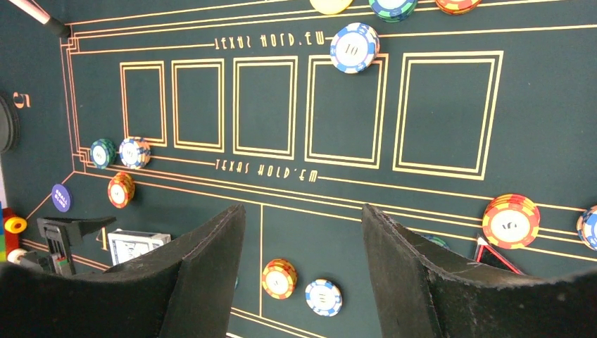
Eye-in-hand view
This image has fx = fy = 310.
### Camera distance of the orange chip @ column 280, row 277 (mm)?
It's roughly 345 mm from the lens.

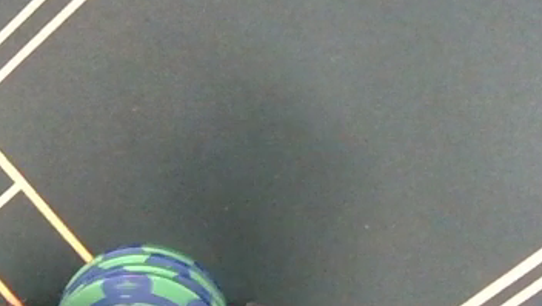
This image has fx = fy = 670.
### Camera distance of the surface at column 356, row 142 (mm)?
It's roughly 148 mm from the lens.

